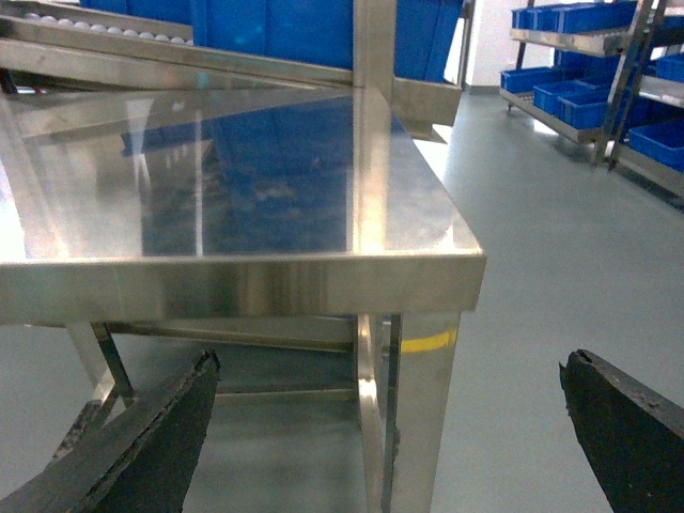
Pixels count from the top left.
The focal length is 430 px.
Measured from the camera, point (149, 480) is 7.6 cm away.
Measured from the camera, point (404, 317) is 25.7 cm away.
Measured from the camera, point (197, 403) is 9.1 cm away.
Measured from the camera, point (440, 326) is 26.4 cm away.
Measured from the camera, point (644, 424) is 7.4 cm away.
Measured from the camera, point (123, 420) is 7.7 cm away.
